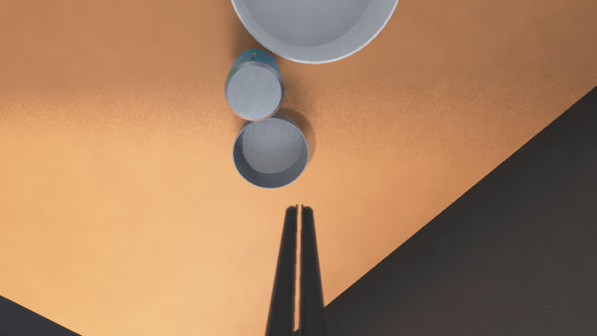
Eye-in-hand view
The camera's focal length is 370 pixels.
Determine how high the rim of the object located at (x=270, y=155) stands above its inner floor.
1.7 inches
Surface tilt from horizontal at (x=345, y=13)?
0 degrees
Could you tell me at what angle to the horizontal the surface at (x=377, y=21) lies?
87 degrees
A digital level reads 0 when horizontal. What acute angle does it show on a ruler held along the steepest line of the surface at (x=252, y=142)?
0 degrees
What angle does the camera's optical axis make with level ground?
65 degrees
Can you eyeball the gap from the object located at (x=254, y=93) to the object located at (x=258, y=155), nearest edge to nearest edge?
0.8 inches
